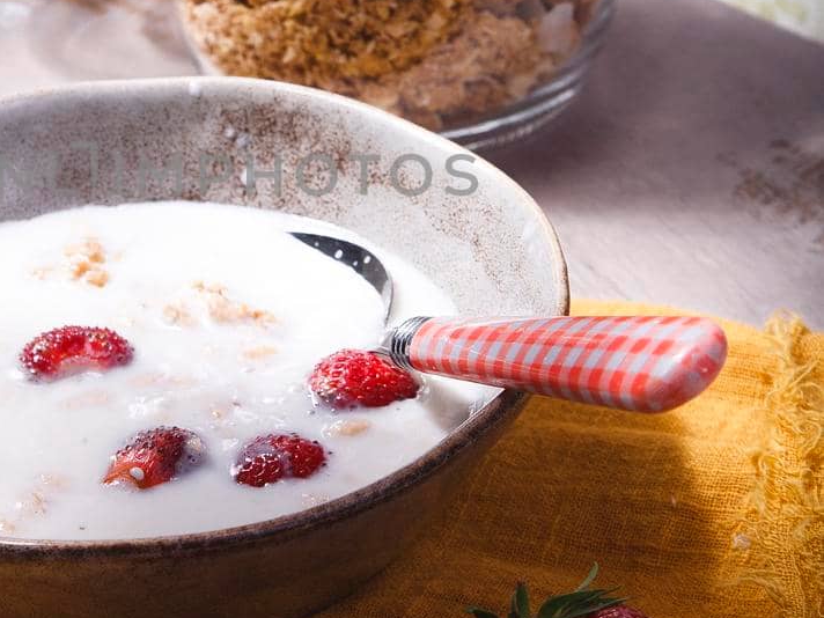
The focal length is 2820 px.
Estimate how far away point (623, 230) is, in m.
0.659
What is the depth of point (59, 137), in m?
0.634
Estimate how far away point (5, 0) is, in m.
0.772
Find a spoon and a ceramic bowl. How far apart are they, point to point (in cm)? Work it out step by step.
Spoon: pixel (549, 345), depth ≈ 50.6 cm
Ceramic bowl: pixel (110, 168), depth ≈ 63.6 cm
Difference in the image plane ≈ 8.9 cm
Depth difference = 63.6 − 50.6 = 13.0 cm
Total distance = √(difference in the image plane² + depth difference²) = √(8.9² + 13.0²) = 15.8 cm
